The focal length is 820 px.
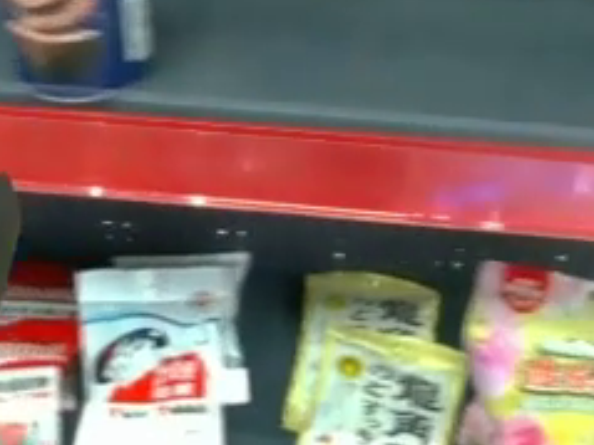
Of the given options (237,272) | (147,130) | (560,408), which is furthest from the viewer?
(237,272)

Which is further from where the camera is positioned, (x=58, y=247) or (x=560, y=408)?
(x=58, y=247)

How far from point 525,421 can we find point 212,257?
337 millimetres

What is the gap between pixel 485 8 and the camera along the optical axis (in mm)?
470

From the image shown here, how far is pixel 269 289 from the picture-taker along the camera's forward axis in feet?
2.77

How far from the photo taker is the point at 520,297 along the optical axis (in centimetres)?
63.8

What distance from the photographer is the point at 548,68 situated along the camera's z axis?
42.6 cm

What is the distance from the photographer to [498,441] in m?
0.69

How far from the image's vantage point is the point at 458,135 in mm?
380

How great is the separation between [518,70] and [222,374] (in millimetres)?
424

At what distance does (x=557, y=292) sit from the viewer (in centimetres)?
63.4

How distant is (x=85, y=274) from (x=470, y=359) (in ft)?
1.19

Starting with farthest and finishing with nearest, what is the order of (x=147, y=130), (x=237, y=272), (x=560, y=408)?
(x=237, y=272) → (x=560, y=408) → (x=147, y=130)

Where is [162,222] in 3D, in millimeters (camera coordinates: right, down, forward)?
(-139, 1, 840)

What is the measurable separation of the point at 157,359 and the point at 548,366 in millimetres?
334

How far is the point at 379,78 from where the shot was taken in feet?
1.34

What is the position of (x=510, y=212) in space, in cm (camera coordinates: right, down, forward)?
(10.1, -0.4, 39.3)

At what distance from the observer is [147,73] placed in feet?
1.30

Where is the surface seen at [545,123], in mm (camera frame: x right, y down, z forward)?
(116, -46, 388)

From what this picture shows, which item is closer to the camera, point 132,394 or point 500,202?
point 500,202

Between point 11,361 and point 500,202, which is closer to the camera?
point 500,202

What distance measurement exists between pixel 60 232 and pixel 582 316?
0.53 m

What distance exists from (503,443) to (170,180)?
425 millimetres
